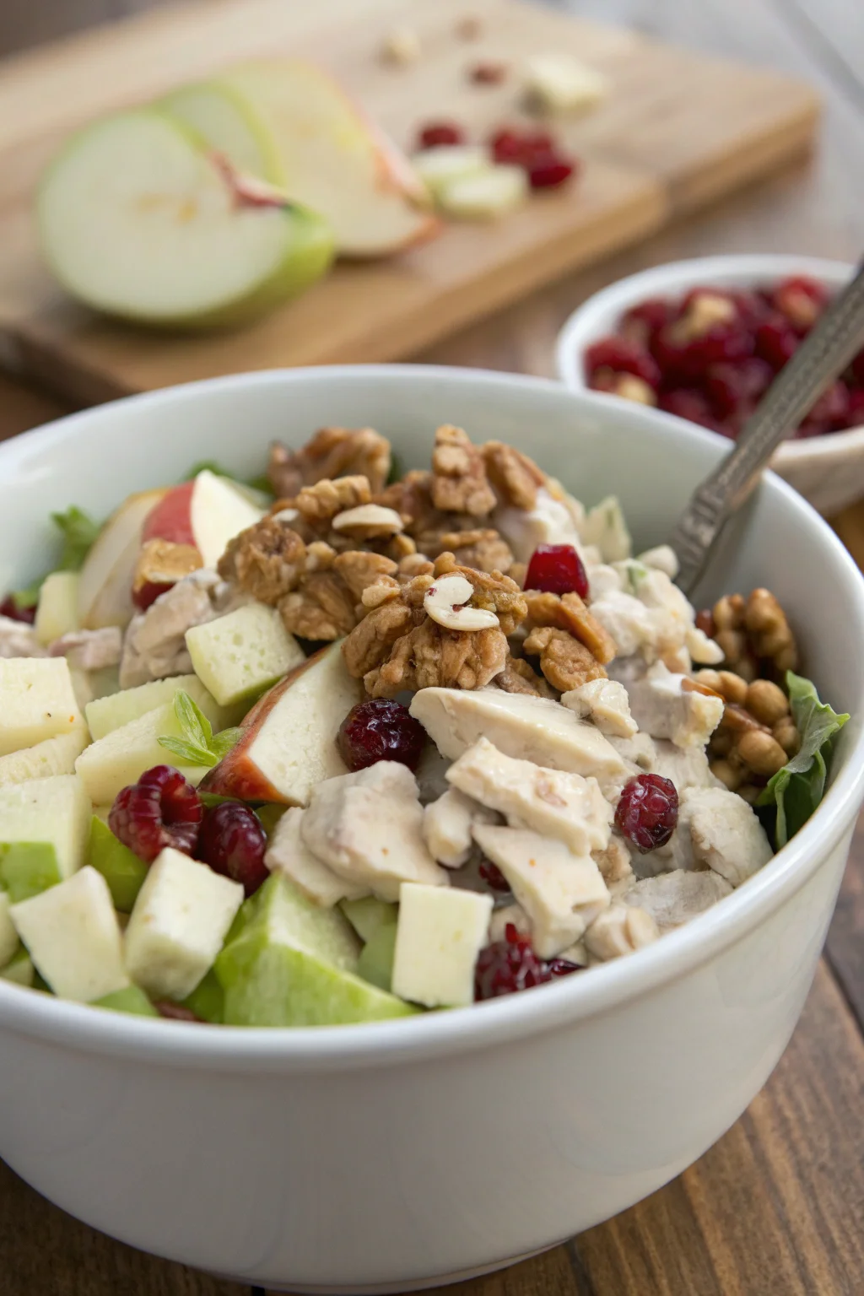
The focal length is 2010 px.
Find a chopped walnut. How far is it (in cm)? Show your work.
Pixel: (331, 461)
Endpoints: (268, 471), (389, 449)
Size in the image = sqrt((389 - 268)^2 + (471 - 449)^2) = 123 px
Actual size ≈ 2.5 cm
Distance from the camera = focal length * actual size / size in the image = 2010 * 2.5 / 123 = 40.9 cm
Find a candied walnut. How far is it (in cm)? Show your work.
Pixel: (438, 660)
Endpoints: (364, 676), (507, 647)
Size in the image = sqrt((507 - 364)^2 + (676 - 647)^2) = 146 px
Actual size ≈ 2.5 cm
Distance from the camera = focal length * actual size / size in the image = 2010 * 2.5 / 146 = 34.4 cm
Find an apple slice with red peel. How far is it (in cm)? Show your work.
Pixel: (290, 735)
Endpoints: (241, 798), (345, 665)
Size in the image = sqrt((345 - 241)^2 + (798 - 665)^2) = 169 px
Actual size ≈ 2.9 cm
Distance from the camera = focal length * actual size / size in the image = 2010 * 2.9 / 169 = 34.5 cm
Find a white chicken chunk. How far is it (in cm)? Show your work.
Pixel: (535, 796)
Endpoints: (455, 761), (610, 831)
Size in the image = sqrt((610 - 455)^2 + (831 - 761)^2) = 170 px
Actual size ≈ 2.7 cm
Distance from the camera = focal length * actual size / size in the image = 2010 * 2.7 / 170 = 31.9 cm
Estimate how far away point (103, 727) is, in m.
0.361
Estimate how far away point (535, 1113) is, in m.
0.292
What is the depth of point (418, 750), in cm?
34.1
